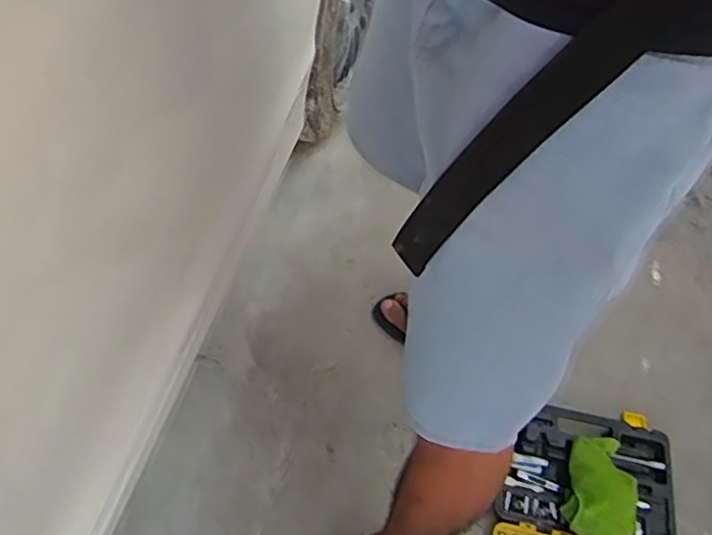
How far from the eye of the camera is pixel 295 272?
1236 millimetres

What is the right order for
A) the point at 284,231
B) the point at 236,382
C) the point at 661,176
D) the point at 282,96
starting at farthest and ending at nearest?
the point at 284,231 → the point at 236,382 → the point at 282,96 → the point at 661,176

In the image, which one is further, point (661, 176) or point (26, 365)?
point (26, 365)

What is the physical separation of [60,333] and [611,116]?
0.46 meters

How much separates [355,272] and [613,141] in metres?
0.89

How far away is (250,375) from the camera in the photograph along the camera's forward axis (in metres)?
1.11

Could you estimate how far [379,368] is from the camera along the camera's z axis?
3.686 feet

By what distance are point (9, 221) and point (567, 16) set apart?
423mm

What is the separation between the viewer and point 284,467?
102.1cm

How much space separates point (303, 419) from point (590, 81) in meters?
0.82

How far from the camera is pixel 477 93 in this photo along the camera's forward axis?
40.1cm

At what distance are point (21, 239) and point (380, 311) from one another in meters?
0.74

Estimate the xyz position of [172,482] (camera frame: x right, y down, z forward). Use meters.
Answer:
(-0.282, 0.330, 0.994)

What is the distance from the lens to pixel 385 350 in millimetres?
1142

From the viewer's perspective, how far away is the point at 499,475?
0.66 m

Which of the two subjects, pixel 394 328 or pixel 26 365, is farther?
pixel 394 328

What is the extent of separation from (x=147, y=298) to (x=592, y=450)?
744 mm

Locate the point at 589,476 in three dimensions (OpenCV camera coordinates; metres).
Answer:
(0.345, 0.309, 0.971)

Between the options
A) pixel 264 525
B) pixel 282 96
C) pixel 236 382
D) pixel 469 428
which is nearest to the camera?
pixel 469 428

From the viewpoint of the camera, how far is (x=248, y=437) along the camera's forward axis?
3.416 ft

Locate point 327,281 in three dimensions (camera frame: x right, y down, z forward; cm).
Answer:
(-5.4, 2.6, 122.8)

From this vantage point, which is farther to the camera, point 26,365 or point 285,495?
point 285,495

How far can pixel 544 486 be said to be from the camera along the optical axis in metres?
1.02
